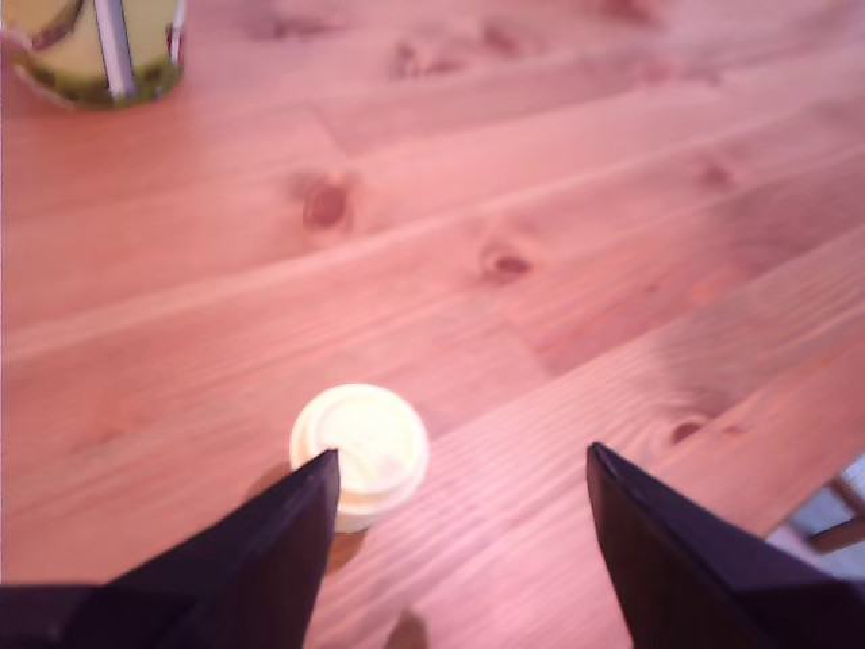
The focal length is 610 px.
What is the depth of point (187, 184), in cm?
25.4
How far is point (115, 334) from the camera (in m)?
0.208
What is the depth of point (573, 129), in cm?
34.2
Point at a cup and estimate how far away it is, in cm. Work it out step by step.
Pixel: (371, 425)
Edges: (322, 394), (399, 503)
Span in pixels = √((399 − 322)² + (503 − 394)²) = 133 px
True span ≈ 3.7 cm
Depth = focal length × true span / span in pixels = 610 × 3.7 / 133 = 17.0 cm
